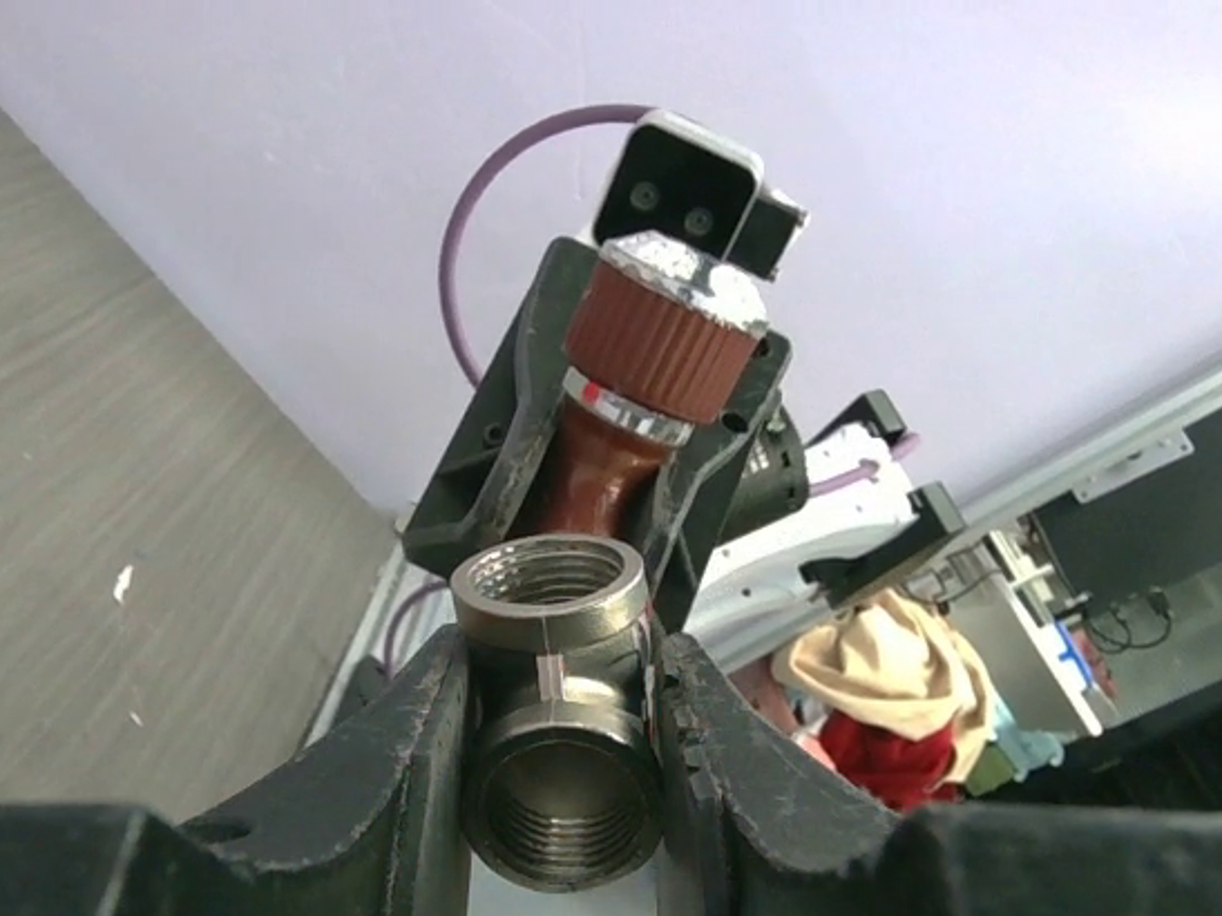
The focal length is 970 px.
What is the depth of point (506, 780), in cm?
11.7
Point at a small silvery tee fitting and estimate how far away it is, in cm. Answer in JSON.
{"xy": [581, 720], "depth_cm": 11.3}
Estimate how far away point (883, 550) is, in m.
0.54
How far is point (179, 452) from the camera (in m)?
0.69
